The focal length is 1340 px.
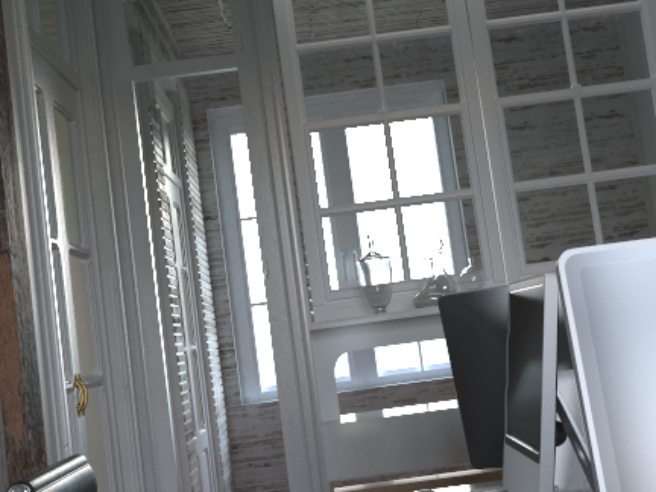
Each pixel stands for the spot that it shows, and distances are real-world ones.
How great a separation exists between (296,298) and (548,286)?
2.38 meters

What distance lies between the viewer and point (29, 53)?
11.3 feet

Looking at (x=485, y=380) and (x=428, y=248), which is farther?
(x=428, y=248)

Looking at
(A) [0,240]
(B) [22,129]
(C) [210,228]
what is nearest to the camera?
(A) [0,240]

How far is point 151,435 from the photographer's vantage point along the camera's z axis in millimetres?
4647

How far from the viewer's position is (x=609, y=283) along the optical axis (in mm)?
1436

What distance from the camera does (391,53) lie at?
5106mm

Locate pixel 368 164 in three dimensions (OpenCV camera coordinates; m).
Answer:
(0.15, -0.31, 5.08)

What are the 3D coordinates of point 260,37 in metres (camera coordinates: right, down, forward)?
(-0.24, -0.74, 4.73)

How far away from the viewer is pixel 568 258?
1.44m

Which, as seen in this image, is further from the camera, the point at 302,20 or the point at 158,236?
the point at 158,236

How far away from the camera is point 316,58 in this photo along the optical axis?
16.8 feet

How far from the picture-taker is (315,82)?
510 cm

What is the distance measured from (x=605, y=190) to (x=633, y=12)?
0.70 m

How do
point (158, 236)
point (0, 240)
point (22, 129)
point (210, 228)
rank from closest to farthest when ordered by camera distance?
point (0, 240) → point (22, 129) → point (158, 236) → point (210, 228)

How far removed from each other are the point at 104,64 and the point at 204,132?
150 inches

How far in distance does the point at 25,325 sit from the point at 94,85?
5.31ft

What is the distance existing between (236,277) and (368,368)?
101 cm

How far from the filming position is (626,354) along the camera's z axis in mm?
1417

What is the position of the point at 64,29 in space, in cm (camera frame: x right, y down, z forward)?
(-89, -73, 449)

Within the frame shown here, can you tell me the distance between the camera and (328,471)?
4656mm

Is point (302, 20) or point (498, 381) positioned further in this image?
point (302, 20)

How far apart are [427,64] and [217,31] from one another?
840mm
